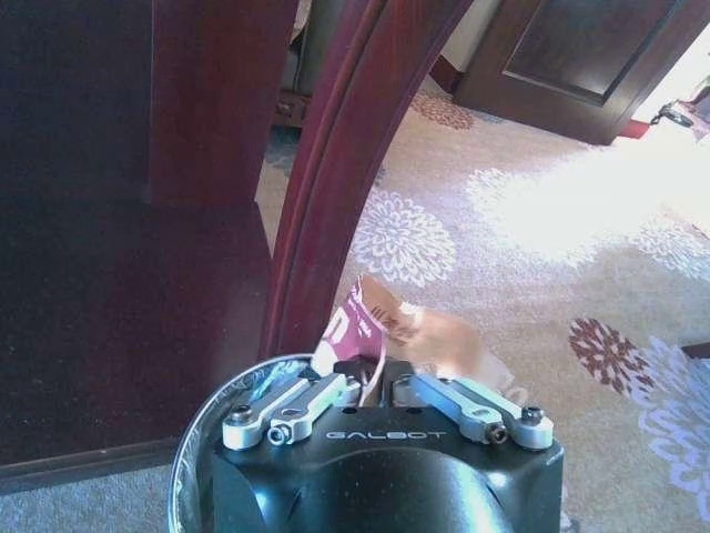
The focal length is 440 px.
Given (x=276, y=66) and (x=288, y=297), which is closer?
(x=288, y=297)

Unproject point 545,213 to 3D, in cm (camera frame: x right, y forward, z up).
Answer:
(60.8, 134.9, 17.3)

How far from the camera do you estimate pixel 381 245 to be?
97.7cm

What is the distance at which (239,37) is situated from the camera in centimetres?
59.8

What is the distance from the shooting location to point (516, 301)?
1.005 meters

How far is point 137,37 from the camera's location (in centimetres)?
56.5

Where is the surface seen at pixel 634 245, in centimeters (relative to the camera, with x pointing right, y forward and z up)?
(93.1, 141.3, 7.6)

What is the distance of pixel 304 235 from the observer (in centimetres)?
40.9

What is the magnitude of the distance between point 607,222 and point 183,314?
1.415 meters

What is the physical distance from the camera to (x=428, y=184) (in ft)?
4.040

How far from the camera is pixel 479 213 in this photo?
47.87 inches

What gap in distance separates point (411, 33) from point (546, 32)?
1671 mm

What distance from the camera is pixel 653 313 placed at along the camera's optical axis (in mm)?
1166

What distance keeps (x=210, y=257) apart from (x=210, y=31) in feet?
1.071

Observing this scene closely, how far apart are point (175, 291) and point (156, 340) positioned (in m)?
0.086

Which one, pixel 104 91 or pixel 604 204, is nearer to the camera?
pixel 104 91

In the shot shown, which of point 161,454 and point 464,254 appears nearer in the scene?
point 161,454
